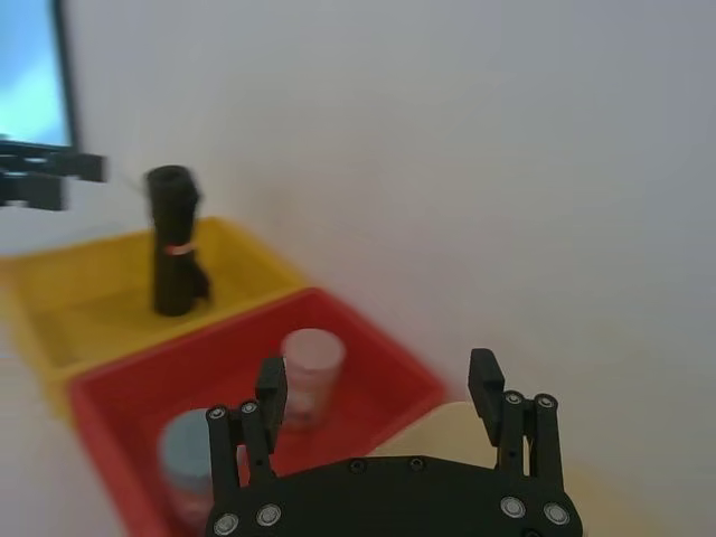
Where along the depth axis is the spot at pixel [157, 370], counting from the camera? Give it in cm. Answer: 34.5 cm
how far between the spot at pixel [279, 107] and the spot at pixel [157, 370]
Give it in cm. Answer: 27.5 cm
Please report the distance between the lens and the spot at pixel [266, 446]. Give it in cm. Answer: 13.6 cm
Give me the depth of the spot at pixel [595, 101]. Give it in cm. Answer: 26.3 cm
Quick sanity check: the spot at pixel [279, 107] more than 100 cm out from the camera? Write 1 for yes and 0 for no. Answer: 0
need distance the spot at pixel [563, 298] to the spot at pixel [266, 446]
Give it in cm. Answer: 24.9 cm
